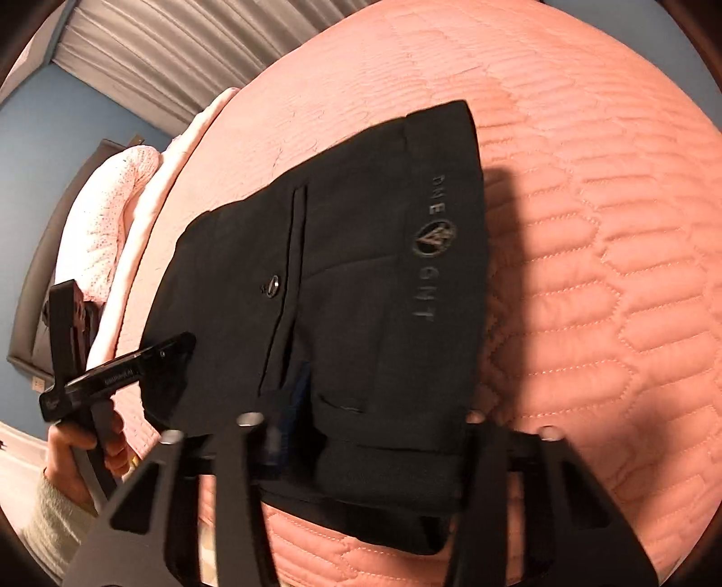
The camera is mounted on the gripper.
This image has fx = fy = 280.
sensor-to-point 272,145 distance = 272 mm.
sensor-to-point 539,423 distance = 71 mm.
sensor-to-waistband seen at 440,235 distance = 90 mm.
sensor-to-point 186,347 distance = 176 mm.
sensor-to-point 591,226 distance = 80 mm.
sensor-to-point 525,231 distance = 98 mm.
